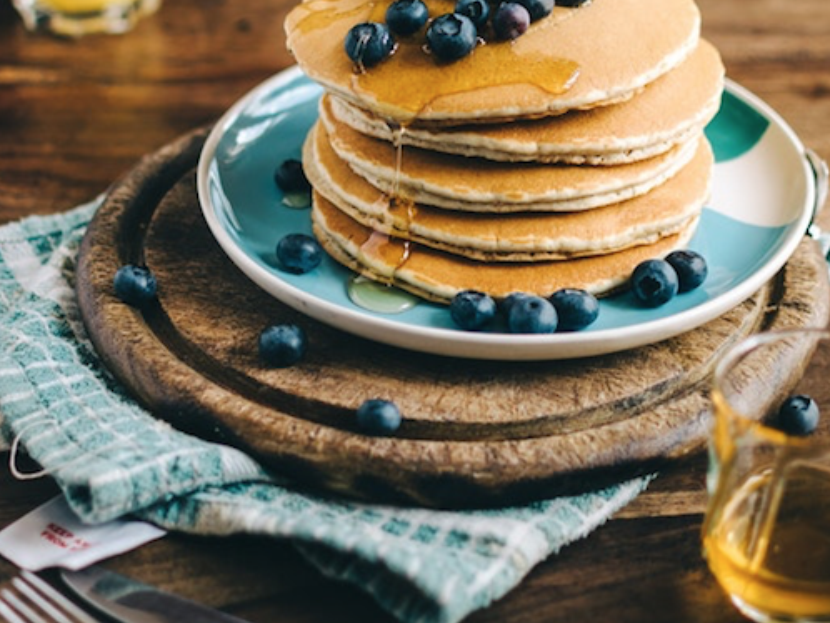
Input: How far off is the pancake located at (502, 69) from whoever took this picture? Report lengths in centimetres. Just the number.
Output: 69.0
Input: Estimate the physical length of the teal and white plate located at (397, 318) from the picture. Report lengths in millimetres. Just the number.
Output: 200
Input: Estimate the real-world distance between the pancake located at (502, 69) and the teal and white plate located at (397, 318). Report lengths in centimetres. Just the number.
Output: 8.5
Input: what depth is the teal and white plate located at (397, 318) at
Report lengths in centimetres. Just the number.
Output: 69.2
